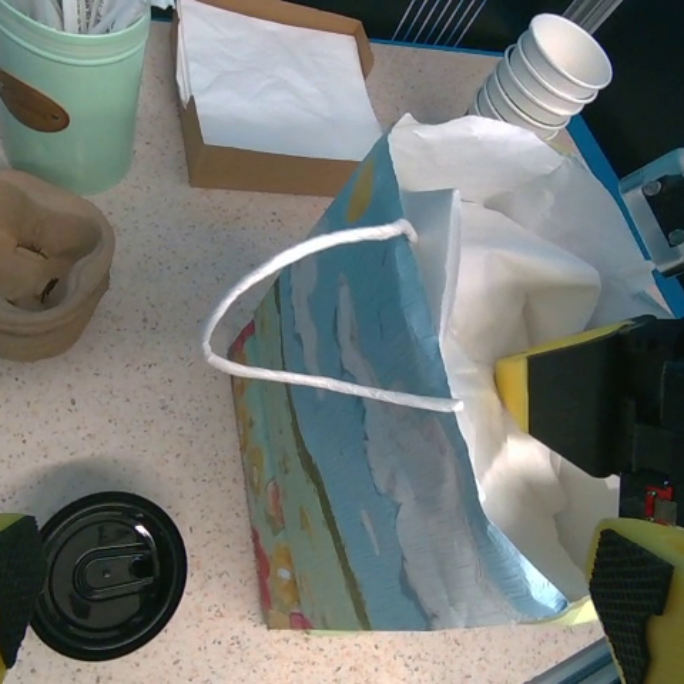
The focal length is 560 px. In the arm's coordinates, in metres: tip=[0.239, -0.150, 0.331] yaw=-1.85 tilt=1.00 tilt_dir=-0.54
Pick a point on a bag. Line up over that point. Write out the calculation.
Bag: pixel (406, 509)
Spot straight below the gripper: (133, 601)
Offset right in the image ≈ 0.075 m
Offset up in the image ≈ 0.028 m
Image right, in the arm's axes = (cos(yaw), sin(yaw)) = (cos(-1.85), sin(-1.85)) = (-0.276, -0.961)
Image up, in the arm's axes = (-sin(yaw), cos(yaw)) = (0.961, -0.276)
Move = offset right × image right + offset up × image up = 0.075 × (-0.276, -0.961) + 0.028 × (0.961, -0.276) = (0.006, -0.080) m
Goal = tip + move = (0.239, -0.150) + (0.006, -0.080) = (0.245, -0.230) m
Length of the move = √(0.006² + (-0.080)²) = 0.080 m
Lined up before moving (within 0.02 m)? 0.080 ≥ 0.02, so no
